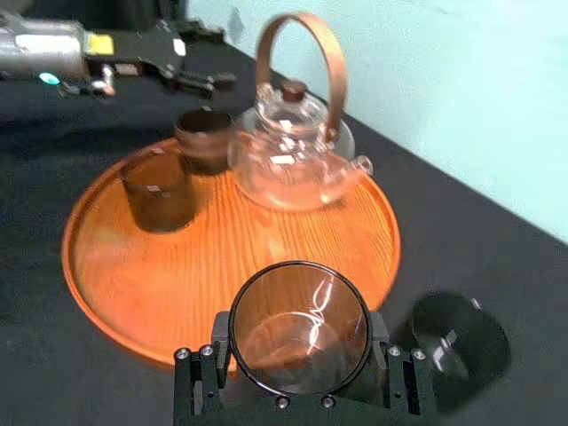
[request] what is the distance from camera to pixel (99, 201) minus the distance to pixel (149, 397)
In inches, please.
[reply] 5.7
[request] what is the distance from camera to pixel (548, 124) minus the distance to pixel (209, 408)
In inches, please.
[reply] 8.8
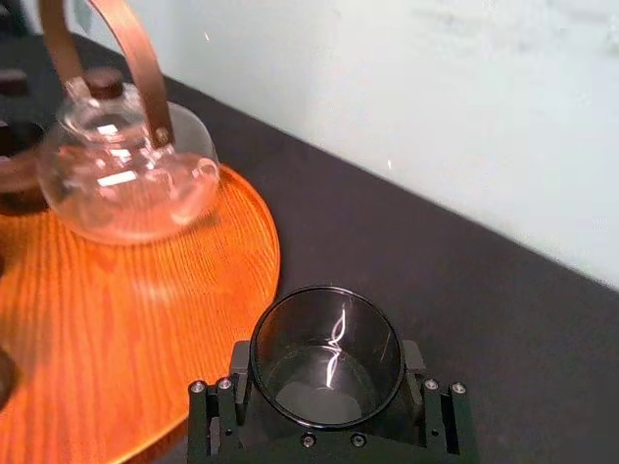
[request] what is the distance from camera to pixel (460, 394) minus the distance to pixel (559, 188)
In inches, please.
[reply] -6.5
